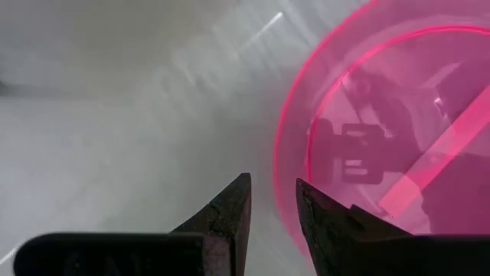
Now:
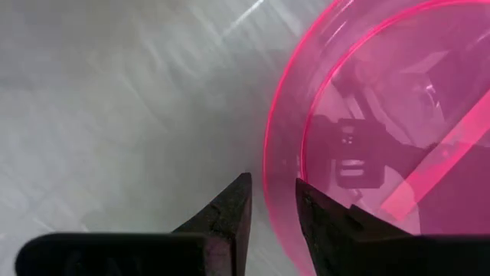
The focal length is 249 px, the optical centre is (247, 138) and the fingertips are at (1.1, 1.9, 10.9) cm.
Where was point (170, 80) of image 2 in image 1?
[196, 91]
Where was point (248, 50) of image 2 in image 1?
[261, 65]
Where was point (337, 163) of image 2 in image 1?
[342, 162]
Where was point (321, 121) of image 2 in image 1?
[325, 124]
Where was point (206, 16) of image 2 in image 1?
[226, 37]
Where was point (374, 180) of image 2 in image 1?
[373, 178]
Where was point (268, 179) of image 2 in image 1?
[278, 178]
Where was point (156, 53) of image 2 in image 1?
[185, 68]
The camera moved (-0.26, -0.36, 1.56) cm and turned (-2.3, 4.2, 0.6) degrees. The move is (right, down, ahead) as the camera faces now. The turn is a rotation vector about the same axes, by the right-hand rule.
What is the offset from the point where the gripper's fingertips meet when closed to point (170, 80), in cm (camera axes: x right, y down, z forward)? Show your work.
Same point in image 1: (196, 91)
Lens distortion: small
With the camera's turn undone = (196, 91) rotated by (2.3, -4.2, -0.6) degrees = (176, 80)
Parallax in x = 176 - 170 = 6 px, too small to triangulate
Depth by eye ≈ 10.6 cm
Right of the camera = (x - centre x) × depth / focal length = (170 - 247) × 10.6 / 249 = -3.3 cm
Down from the camera = (y - centre y) × depth / focal length = (80 - 138) × 10.6 / 249 = -2.5 cm
Offset = (right, down, depth) - fingertips = (-3.3, -2.5, 10.6) - (1.1, 1.9, 10.9) = (-4.4, -4.4, -0.3) cm
Between the fingers? no
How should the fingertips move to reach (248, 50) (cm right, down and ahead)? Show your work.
Same point in image 1: (261, 65)
Lens distortion: small
With the camera's turn undone = (261, 65) rotated by (2.3, -4.2, -0.6) degrees = (242, 54)
Parallax in x = 242 - 248 = -6 px, too small to triangulate
Depth by eye ≈ 10.3 cm
Right of the camera = (x - centre x) × depth / focal length = (248 - 247) × 10.3 / 249 = 0.0 cm
Down from the camera = (y - centre y) × depth / focal length = (50 - 138) × 10.3 / 249 = -3.6 cm
Offset = (right, down, depth) - fingertips = (0.0, -3.6, 10.3) - (1.1, 1.9, 10.9) = (-1.1, -5.5, -0.6) cm
Between the fingers? no
